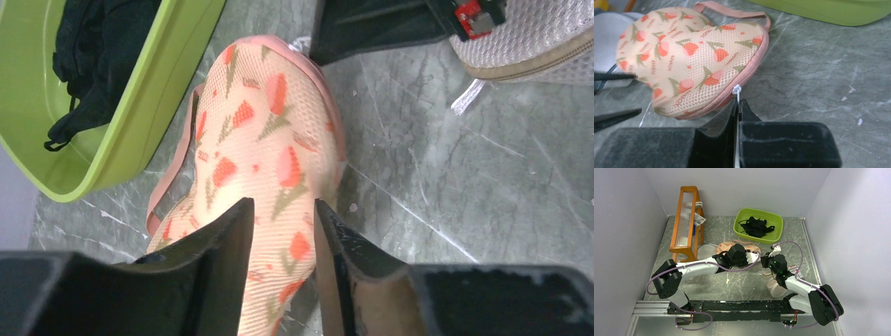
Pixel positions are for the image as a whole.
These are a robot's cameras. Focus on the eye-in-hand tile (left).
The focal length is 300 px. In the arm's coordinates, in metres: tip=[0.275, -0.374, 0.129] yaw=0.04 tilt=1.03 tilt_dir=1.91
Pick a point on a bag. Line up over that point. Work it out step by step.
Bag: pixel (274, 133)
Going straight down, the gripper lands at: (350, 199)
Error right in the picture ≈ -0.027 m
Error up in the picture ≈ 0.045 m
Picture right, in the arm's axes = (cos(yaw), sin(yaw)) = (cos(0.04), sin(0.04)) = (0.999, 0.040)
Picture up, in the arm's axes = (-sin(yaw), cos(yaw)) = (-0.040, 0.999)
Move = error right * picture right + error up * picture up = -0.027 * (0.999, 0.040) + 0.045 * (-0.040, 0.999) = (-0.029, 0.044) m
Target = tip + move = (0.275, -0.374) + (-0.029, 0.044) = (0.246, -0.330) m
Length of the move = sqrt((-0.029)^2 + 0.044^2) = 0.053 m
Already lined up (within 0.02 m)? 0.053 >= 0.02, so no
